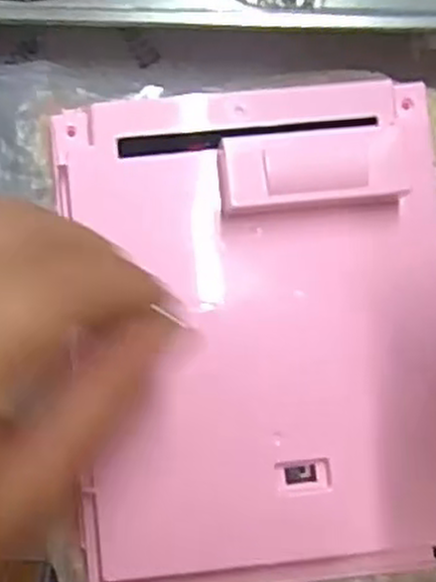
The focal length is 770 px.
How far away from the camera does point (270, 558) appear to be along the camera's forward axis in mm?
248

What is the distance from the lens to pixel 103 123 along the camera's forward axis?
24.9cm

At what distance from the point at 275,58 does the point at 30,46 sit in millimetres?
97

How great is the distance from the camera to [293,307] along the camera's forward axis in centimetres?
24.8

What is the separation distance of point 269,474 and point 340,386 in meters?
0.035

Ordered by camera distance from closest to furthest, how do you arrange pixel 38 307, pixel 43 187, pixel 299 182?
pixel 38 307 → pixel 299 182 → pixel 43 187

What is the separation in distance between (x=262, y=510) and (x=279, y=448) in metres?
0.020

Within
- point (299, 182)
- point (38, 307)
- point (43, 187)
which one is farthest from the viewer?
point (43, 187)

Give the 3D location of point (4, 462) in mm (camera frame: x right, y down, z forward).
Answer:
(-48, 38, 172)

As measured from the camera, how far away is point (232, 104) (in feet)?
0.835

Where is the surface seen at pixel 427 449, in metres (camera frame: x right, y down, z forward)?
(0.066, 0.050, 0.253)

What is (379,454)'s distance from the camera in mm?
248

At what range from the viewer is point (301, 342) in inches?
9.78

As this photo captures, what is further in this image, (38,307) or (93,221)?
(93,221)

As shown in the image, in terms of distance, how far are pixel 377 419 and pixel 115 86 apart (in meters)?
0.148

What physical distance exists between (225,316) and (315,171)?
0.053 m

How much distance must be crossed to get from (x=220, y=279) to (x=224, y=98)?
0.198ft

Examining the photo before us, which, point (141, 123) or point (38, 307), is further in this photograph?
point (141, 123)

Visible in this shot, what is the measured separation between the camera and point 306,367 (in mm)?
248

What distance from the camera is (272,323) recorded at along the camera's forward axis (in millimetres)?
248

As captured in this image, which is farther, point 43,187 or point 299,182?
point 43,187

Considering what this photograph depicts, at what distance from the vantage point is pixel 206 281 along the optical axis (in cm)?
24.6

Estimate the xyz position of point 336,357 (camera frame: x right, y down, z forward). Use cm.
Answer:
(3.7, 2.1, 24.9)
